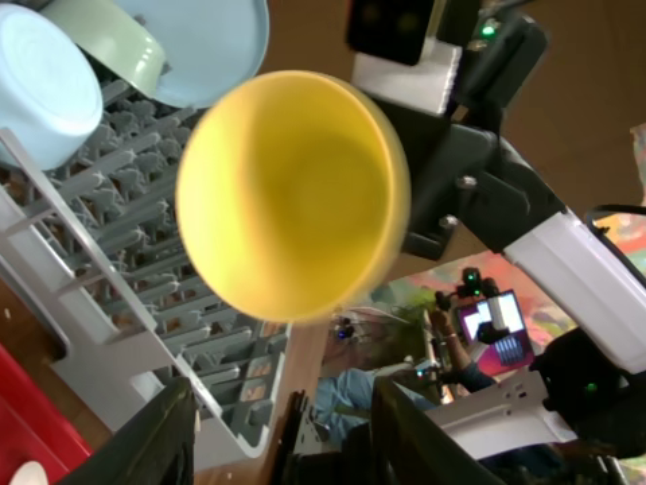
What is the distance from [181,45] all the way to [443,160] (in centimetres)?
41.4

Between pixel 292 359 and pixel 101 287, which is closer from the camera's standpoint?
pixel 101 287

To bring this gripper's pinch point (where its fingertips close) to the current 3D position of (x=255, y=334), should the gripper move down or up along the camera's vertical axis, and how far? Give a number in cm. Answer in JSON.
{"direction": "down", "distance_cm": 7.3}

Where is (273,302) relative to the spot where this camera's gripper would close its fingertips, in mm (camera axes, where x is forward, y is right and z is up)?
(65, -9, 12)

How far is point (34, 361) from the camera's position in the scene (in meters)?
0.306

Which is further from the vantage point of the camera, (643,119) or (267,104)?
(643,119)

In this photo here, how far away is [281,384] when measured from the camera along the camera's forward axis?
651 millimetres

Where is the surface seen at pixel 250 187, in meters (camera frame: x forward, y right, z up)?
(0.173, -0.029, 0.022)

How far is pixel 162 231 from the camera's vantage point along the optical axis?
0.482 meters

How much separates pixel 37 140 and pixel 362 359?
8.050 feet

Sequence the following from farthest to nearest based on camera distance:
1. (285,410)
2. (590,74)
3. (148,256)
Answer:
(590,74)
(285,410)
(148,256)

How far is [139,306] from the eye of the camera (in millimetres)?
290

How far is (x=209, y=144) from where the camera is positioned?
6.11 inches

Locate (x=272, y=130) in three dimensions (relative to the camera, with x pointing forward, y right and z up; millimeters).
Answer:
(163, -19, 42)

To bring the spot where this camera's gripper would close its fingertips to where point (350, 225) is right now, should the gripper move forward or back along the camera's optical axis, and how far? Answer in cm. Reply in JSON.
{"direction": "forward", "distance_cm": 8.1}

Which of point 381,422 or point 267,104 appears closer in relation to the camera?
point 381,422

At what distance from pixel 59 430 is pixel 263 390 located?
0.183 meters

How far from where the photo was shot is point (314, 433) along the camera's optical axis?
2.097ft

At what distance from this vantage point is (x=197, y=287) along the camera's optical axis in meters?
0.489

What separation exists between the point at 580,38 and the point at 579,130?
0.548ft

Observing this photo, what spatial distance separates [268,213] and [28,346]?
251mm

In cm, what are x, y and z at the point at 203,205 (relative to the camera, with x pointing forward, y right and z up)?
(16.2, -4.5, 1.4)

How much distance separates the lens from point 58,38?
303 mm

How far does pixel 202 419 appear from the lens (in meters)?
0.338

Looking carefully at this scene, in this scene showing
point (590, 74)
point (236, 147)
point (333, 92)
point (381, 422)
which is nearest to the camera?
point (381, 422)

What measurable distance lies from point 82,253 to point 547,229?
1.025 feet

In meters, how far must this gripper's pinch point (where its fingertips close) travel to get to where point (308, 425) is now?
0.593
